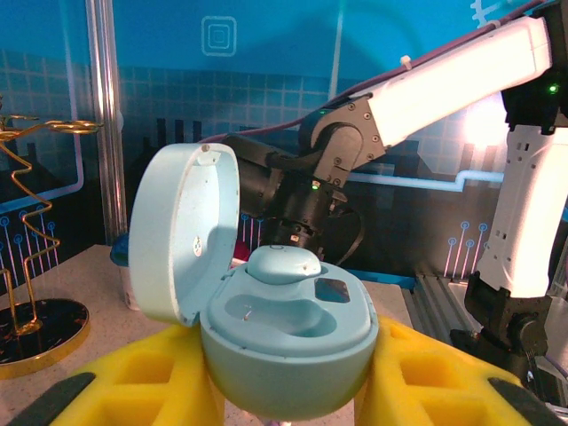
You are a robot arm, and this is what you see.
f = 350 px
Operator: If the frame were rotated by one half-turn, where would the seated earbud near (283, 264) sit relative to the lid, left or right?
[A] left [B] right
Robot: A
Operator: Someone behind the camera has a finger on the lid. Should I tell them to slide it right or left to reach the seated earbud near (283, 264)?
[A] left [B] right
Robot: B
